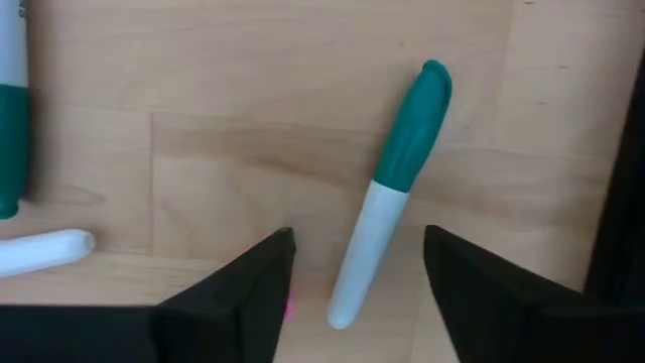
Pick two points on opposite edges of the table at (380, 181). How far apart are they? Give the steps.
Actual size ≈ 19.0 cm
Endpoints: (36, 181), (608, 181)
Apparent size = 608 − 36 = 572 px
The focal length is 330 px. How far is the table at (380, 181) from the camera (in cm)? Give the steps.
Distance = focal length × actual size / apparent size = 330 × 19.0 / 572 = 11.0 cm
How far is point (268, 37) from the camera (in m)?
0.100
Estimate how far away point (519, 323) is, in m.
0.061
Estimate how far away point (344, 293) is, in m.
0.113
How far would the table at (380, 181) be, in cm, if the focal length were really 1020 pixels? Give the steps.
Distance = focal length × actual size / apparent size = 1020 × 19.0 / 572 = 33.9 cm
